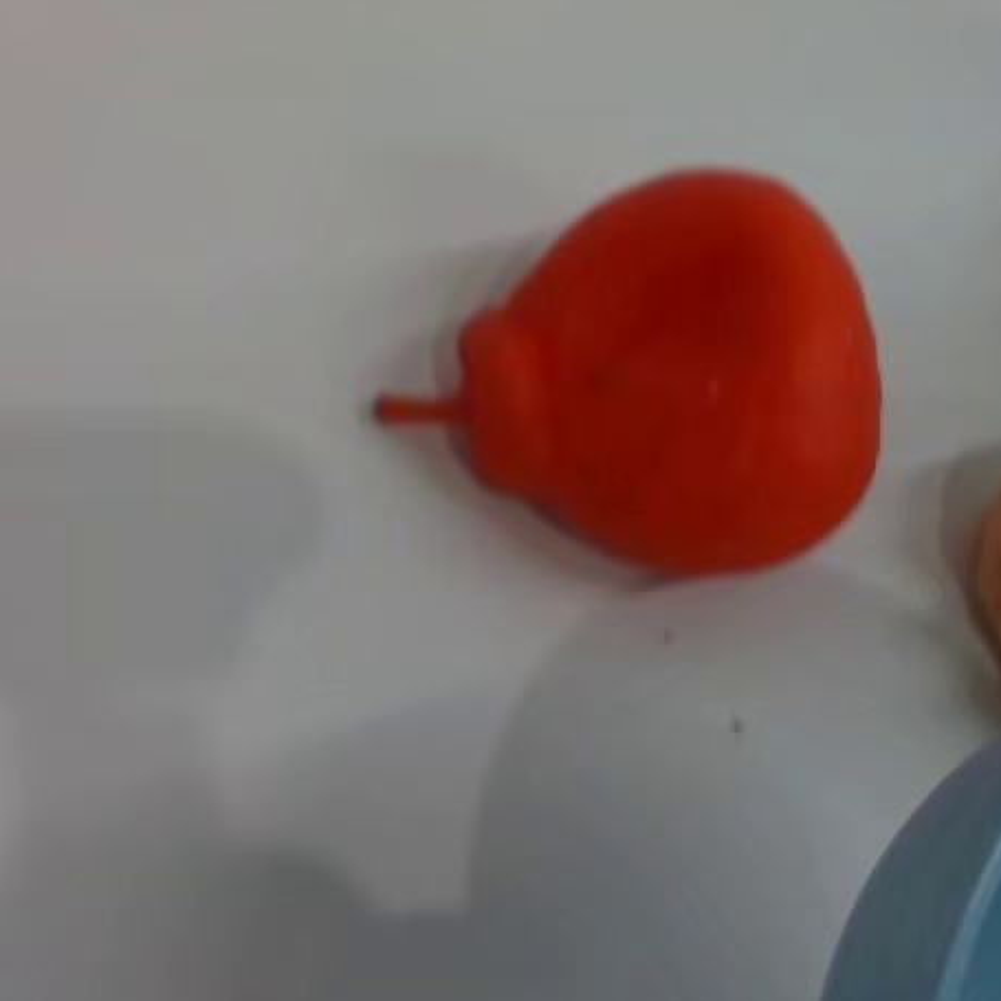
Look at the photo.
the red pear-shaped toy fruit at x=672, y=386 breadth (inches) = 3.1
